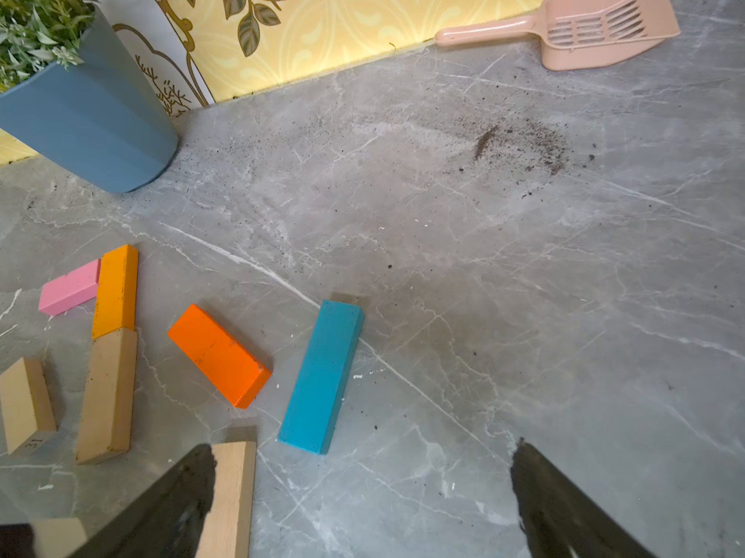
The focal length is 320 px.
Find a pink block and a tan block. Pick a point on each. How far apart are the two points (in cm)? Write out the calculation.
Pink block: pixel (67, 290), depth ≈ 29.4 cm
Tan block: pixel (104, 430), depth ≈ 22.2 cm
Gap in the image plane ≈ 13.0 cm
Depth gap = 29.4 - 22.2 = 7.2 cm
Distance = √(gap in the image plane² + depth gap²) = √(13.0² + 7.2²) = 14.9 cm
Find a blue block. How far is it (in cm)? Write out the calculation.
Pixel: (310, 419)
Edges: (300, 369), (346, 382)
Size in the image = √((346 - 300)² + (382 - 369)²) = 48 px
True size ≈ 3.1 cm
Depth = focal length × true size / size in the image = 320 × 3.1 / 48 = 20.7 cm
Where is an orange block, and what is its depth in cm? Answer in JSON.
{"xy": [235, 372], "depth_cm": 22.1}
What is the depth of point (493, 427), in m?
0.183
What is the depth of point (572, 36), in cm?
29.4
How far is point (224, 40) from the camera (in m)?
0.377
